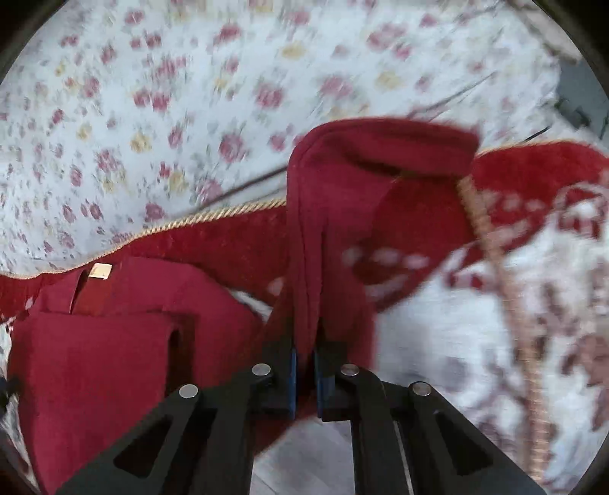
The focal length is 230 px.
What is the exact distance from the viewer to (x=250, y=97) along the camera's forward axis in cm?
18.2

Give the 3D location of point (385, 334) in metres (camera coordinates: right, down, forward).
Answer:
(0.057, 0.049, 0.144)

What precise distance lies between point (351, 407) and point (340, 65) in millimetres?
270

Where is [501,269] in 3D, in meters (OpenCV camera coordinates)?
(0.181, 0.006, 0.153)

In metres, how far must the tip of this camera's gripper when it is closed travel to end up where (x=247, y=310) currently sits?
0.048

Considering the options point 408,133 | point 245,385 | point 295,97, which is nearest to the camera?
point 245,385

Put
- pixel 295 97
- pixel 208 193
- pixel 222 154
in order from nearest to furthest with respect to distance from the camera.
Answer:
pixel 295 97
pixel 222 154
pixel 208 193

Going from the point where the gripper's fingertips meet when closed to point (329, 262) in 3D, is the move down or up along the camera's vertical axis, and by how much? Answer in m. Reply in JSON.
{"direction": "up", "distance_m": 0.037}

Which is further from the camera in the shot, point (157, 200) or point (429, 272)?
point (157, 200)

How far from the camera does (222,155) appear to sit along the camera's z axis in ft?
0.675

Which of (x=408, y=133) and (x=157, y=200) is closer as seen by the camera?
(x=408, y=133)

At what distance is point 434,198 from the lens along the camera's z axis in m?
0.212

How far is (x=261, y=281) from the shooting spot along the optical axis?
0.184 meters

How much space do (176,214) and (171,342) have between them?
0.156 meters

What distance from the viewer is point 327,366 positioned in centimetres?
8.1

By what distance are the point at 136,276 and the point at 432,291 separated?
0.261 meters

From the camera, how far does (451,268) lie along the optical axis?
0.170 m

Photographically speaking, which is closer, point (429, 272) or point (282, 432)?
point (282, 432)

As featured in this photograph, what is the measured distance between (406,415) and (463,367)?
9.9cm

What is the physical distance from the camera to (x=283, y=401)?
0.067 metres

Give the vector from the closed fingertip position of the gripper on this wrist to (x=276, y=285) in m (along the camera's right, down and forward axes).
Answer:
(-0.019, -0.019, 0.050)

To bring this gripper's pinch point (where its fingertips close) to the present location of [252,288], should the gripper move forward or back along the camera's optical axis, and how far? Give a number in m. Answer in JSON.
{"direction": "forward", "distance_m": 0.051}

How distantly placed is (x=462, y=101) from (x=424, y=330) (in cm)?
26.8

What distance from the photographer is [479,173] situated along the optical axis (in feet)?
0.606

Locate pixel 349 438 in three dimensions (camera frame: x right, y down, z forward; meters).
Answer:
(0.029, 0.103, 0.107)

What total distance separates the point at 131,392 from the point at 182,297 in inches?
3.38

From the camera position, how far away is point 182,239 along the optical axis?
0.227 m
